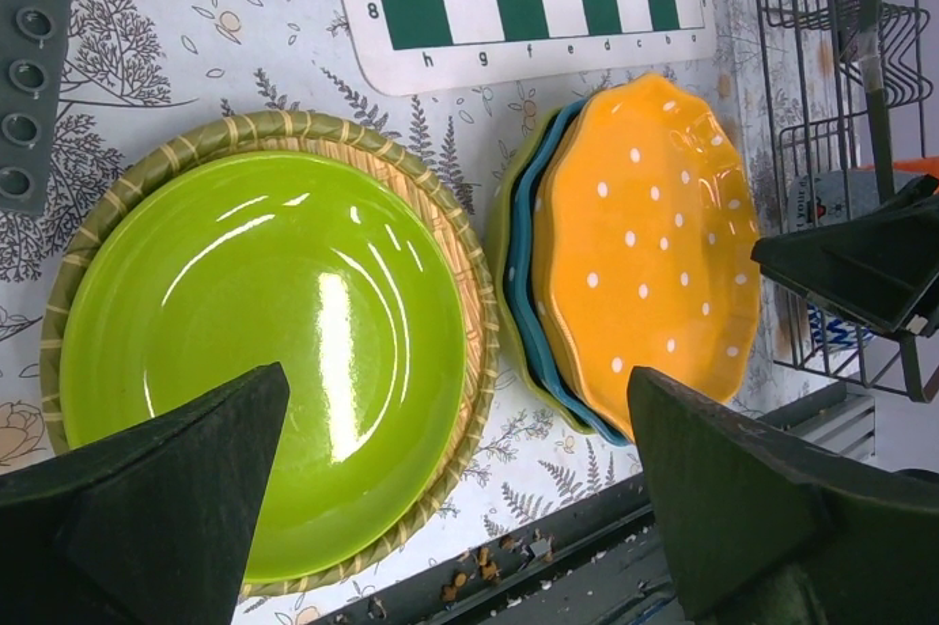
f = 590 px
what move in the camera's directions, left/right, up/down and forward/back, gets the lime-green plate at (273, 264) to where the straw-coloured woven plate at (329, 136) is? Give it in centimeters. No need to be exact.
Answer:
2 cm right, 5 cm up and 1 cm forward
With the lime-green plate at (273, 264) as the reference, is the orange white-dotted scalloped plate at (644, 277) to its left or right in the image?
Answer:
right
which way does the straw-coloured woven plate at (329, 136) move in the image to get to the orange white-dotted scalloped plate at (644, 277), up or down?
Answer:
down
